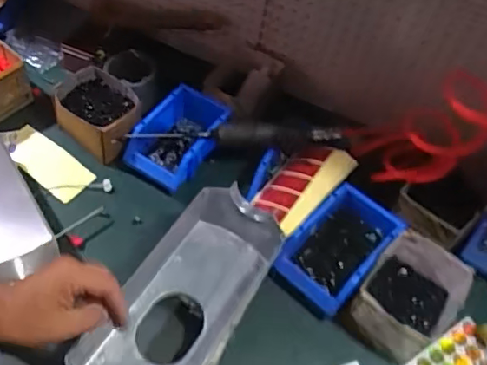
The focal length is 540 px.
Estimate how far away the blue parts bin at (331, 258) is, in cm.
82.0
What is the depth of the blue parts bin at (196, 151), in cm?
94.1
